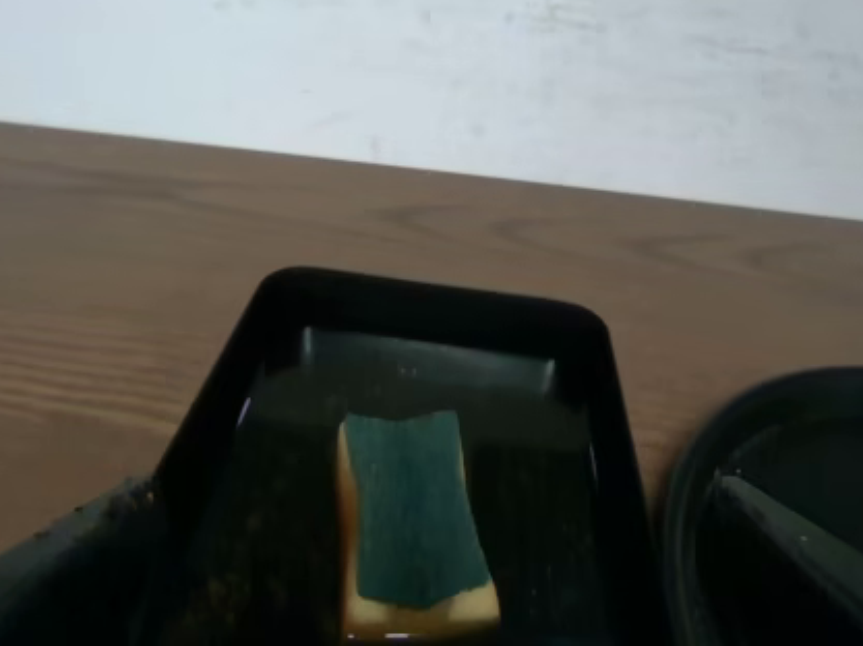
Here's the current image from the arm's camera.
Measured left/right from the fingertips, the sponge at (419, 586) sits 0.005 m left.
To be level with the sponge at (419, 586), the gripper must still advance 0.088 m.
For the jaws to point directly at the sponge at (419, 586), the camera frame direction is down.
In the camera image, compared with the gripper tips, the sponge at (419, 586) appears lower.
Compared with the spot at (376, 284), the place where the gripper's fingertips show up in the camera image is lower.
